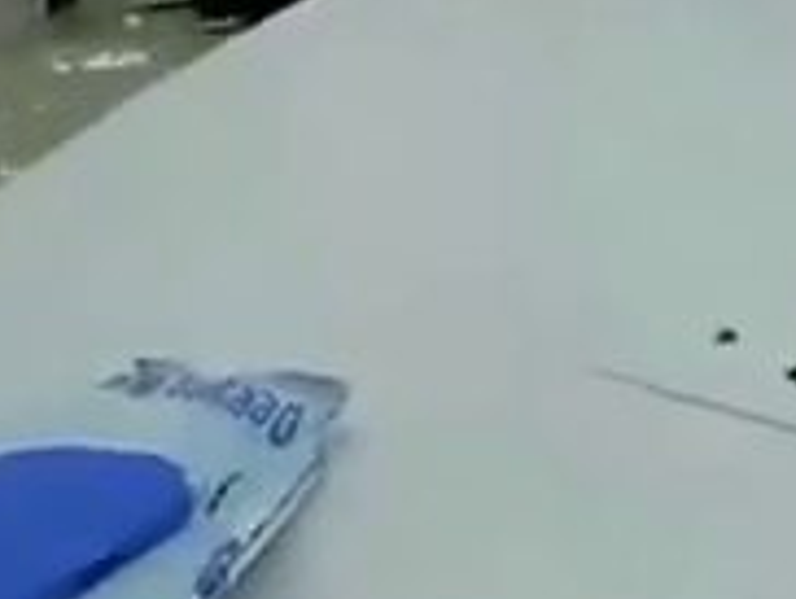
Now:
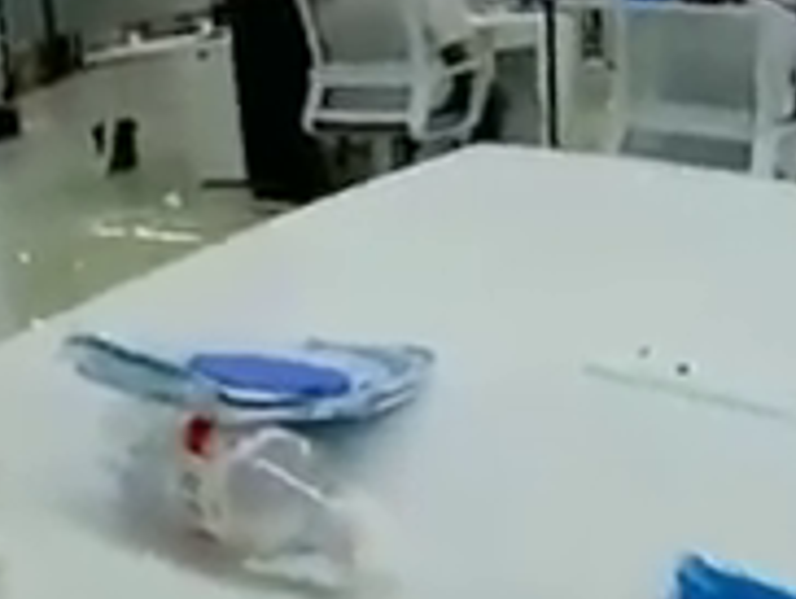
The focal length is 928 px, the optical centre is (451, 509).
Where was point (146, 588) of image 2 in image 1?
out of view
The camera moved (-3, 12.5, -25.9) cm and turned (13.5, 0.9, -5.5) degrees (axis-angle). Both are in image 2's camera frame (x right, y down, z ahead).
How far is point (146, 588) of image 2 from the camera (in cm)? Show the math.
Match in image 1: out of view, so can't triangulate
Depth ≈ 40.4 cm
